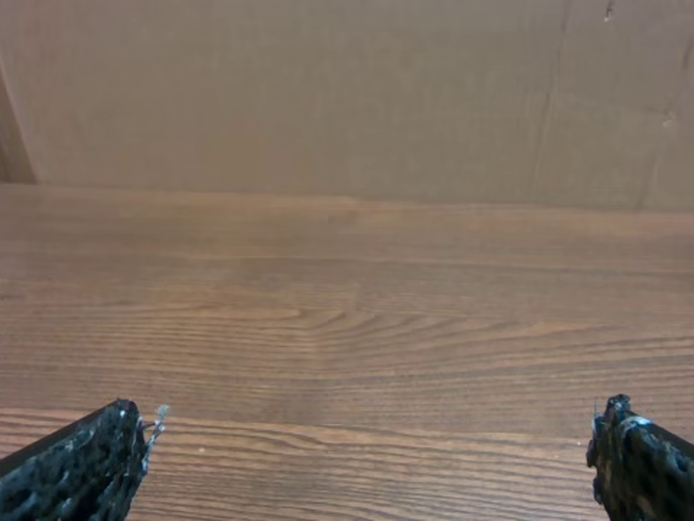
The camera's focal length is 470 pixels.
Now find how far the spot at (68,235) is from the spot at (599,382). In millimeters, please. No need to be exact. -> I'd say 544 millimeters.
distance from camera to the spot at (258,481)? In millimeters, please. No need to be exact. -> Around 268 millimeters.
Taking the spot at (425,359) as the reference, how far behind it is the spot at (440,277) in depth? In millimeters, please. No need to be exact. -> About 99 millimeters.
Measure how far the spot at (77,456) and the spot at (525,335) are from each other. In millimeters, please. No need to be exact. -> Straight line: 353 millimeters.
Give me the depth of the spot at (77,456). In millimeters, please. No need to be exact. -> It's roughly 78 millimeters from the lens.
